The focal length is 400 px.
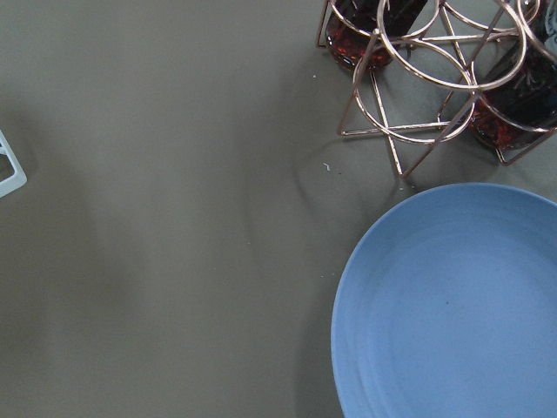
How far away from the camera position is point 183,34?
354 mm

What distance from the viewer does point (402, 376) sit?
10.66 inches

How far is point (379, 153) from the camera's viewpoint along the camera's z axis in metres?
0.33

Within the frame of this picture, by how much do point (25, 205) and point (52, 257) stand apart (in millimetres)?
46

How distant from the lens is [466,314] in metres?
0.29

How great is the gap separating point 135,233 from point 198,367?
0.10m

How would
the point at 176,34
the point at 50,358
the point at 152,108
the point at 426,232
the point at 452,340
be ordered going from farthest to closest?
the point at 176,34
the point at 152,108
the point at 426,232
the point at 452,340
the point at 50,358

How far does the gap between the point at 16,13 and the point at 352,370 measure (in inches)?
15.71

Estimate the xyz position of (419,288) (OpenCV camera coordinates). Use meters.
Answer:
(0.102, 0.056, 0.293)

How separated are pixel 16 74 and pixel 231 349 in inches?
11.01

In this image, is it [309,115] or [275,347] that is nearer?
[275,347]

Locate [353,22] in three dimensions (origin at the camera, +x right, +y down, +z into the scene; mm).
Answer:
(56, -142, 304)

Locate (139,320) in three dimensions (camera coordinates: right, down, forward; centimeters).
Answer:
(-9.4, 7.3, 27.3)

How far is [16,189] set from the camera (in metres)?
0.30

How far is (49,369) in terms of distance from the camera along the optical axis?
25.8 cm

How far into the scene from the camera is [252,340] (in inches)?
10.77

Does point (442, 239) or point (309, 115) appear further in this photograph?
point (309, 115)

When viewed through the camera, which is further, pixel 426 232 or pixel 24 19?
pixel 24 19

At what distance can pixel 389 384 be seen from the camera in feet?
0.88

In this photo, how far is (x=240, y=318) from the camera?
0.28m

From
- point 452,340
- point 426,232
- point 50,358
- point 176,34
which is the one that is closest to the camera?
point 50,358

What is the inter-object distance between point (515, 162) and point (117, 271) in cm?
32.6

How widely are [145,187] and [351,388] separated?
20.1 centimetres
